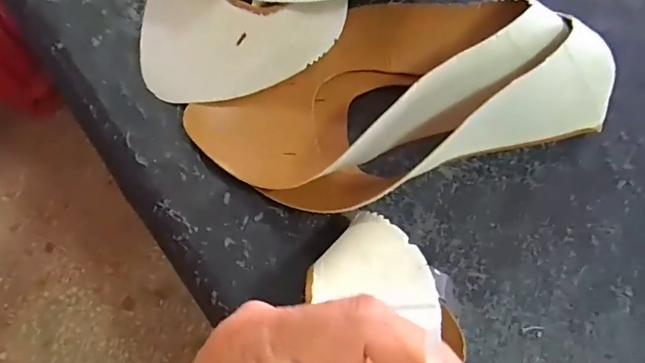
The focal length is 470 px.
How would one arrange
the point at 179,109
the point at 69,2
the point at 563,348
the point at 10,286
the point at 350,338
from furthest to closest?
the point at 10,286
the point at 69,2
the point at 179,109
the point at 563,348
the point at 350,338

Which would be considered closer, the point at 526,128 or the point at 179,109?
the point at 526,128

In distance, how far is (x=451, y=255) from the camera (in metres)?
0.31

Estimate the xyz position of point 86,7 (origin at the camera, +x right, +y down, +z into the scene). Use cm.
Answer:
(-19.3, -14.3, 37.8)

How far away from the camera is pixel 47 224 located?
3.447 feet

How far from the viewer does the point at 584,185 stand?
329mm

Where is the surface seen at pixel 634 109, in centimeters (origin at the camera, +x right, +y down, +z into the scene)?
(22.7, -5.2, 34.7)

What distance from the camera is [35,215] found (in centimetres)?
105.3

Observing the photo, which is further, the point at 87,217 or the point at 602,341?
the point at 87,217

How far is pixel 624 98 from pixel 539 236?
5.08 inches

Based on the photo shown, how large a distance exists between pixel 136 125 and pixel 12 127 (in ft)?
3.13

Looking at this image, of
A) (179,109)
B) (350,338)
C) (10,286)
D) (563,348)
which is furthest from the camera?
(10,286)

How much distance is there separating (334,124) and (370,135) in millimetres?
71

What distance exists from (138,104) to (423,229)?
0.741ft

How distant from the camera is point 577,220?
319mm

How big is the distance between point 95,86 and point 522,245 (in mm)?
329

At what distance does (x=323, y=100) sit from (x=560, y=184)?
0.579ft

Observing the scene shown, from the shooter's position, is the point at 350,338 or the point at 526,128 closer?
the point at 350,338

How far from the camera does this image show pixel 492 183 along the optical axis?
12.99 inches

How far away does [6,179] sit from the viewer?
1075 mm

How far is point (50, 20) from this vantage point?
0.38 meters

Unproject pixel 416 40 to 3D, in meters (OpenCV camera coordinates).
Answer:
(0.071, -0.108, 0.359)

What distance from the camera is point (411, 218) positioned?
32.1cm
